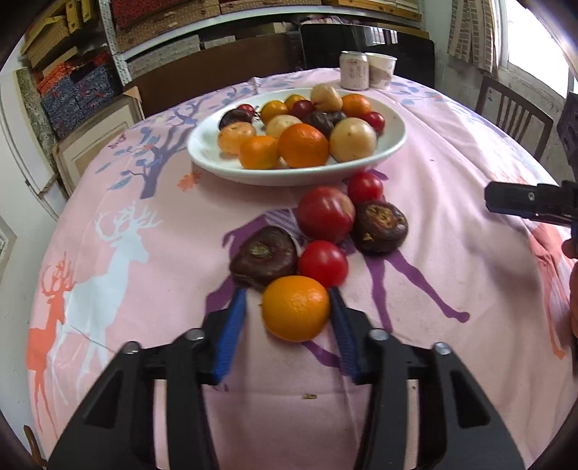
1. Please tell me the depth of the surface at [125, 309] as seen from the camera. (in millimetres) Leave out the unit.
136
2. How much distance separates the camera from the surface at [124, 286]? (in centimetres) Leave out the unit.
14.9
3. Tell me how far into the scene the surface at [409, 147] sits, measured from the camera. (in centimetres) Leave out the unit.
22.9
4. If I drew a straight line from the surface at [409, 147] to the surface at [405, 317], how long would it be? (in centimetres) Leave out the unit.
21.1
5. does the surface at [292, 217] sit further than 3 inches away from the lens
yes
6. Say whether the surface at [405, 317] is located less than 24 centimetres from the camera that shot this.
yes
